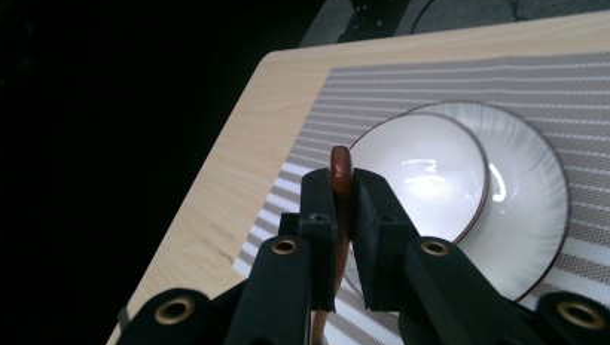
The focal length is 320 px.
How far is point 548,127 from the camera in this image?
0.25 m

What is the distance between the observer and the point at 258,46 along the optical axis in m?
1.22

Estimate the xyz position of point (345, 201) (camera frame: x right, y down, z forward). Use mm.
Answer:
(12, 9, 99)

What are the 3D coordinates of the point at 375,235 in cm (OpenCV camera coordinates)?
(1.6, 1.5, 7.5)

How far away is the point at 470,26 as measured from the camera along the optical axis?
1.16 meters

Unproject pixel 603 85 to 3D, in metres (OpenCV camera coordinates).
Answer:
(0.222, -0.065, 0.237)

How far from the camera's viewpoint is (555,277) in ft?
0.68

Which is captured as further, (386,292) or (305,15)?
(305,15)

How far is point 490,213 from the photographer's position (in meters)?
0.24

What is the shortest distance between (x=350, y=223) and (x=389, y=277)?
0.03m

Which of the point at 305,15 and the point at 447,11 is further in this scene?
the point at 305,15

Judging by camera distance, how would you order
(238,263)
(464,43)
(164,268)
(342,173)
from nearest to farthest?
(342,173)
(464,43)
(238,263)
(164,268)

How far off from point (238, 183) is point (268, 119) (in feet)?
0.36

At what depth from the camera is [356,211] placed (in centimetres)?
9.6

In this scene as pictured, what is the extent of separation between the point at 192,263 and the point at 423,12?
4.445 ft

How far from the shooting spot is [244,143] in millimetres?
516

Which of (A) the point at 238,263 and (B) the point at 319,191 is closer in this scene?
(B) the point at 319,191

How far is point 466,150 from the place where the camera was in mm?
215

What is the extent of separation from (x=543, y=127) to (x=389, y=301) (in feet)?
0.82

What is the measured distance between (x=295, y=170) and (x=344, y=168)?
1.018 ft

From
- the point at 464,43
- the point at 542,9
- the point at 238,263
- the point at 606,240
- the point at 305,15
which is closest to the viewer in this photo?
the point at 606,240

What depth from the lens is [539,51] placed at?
0.28 metres

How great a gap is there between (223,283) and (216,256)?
45 millimetres
